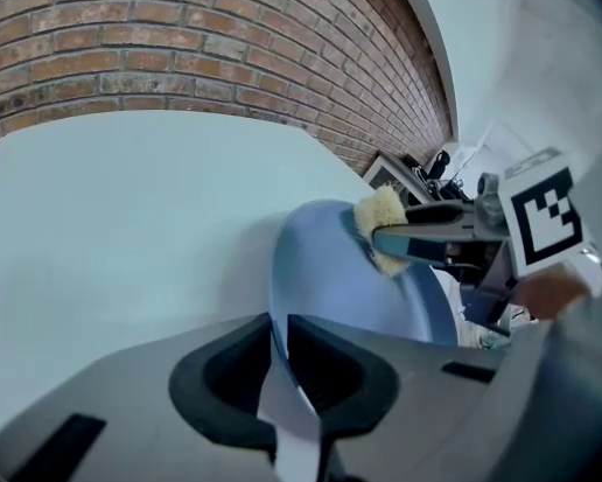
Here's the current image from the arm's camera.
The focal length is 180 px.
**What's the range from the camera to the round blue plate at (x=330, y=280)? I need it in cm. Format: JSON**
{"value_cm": 16.9}

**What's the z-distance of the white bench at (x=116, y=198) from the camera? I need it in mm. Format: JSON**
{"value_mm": 118}

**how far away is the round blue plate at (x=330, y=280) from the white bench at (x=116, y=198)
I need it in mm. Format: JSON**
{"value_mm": 232}

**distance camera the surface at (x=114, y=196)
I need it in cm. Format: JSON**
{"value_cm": 11.8}

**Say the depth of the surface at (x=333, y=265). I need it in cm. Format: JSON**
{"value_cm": 17.9}

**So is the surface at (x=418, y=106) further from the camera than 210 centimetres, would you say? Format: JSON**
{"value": false}

